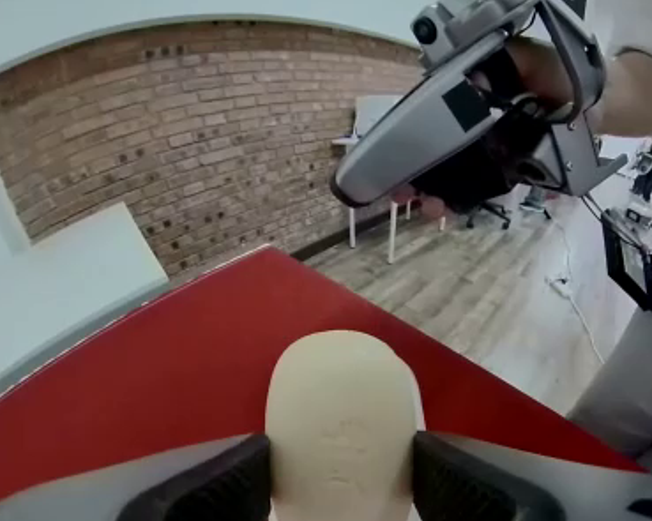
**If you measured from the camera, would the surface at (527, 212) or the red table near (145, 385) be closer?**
red table near (145, 385)

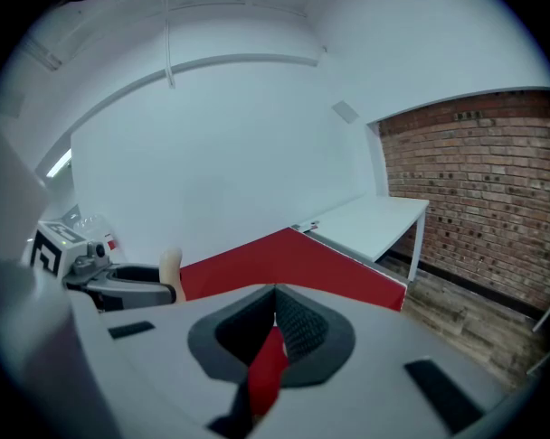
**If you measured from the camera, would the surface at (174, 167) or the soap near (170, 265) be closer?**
soap near (170, 265)

